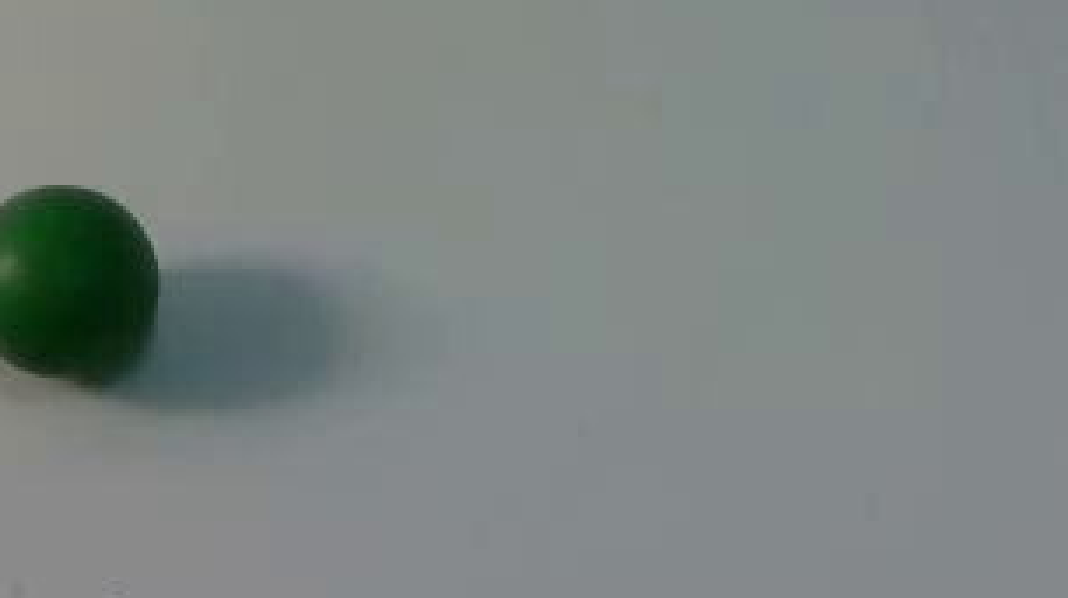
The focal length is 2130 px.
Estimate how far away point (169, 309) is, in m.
0.496
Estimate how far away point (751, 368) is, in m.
0.477
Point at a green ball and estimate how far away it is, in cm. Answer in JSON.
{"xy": [61, 271], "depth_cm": 45.3}
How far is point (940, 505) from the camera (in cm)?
45.2
